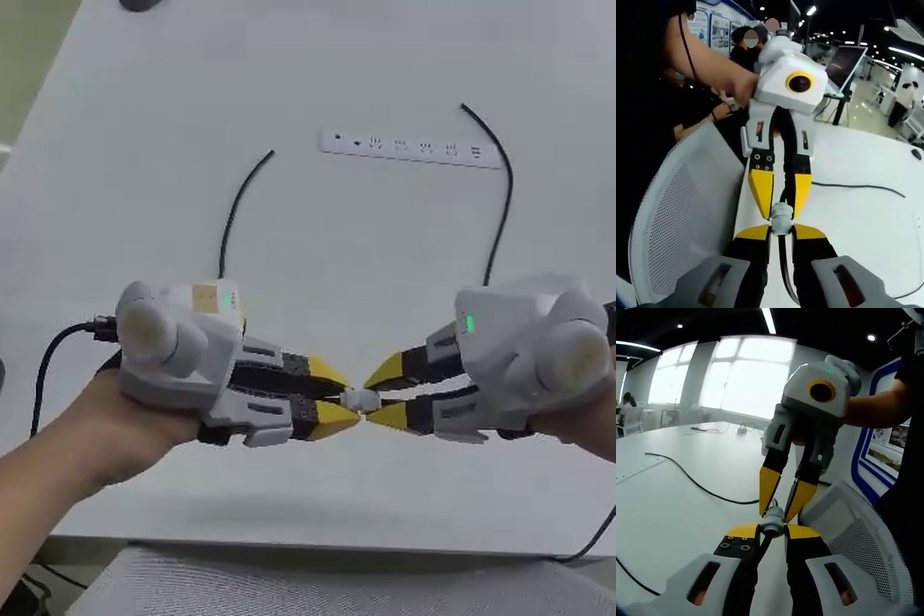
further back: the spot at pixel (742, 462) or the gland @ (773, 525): spot at pixel (742, 462)
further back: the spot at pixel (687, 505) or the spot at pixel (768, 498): spot at pixel (687, 505)
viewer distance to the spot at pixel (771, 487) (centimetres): 13.8
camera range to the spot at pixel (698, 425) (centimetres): 138.8
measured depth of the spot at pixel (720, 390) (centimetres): 244.5
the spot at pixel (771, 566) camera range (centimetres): 21.0
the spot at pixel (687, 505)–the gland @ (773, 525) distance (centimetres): 30.3
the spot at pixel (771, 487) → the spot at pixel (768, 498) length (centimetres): 1.1
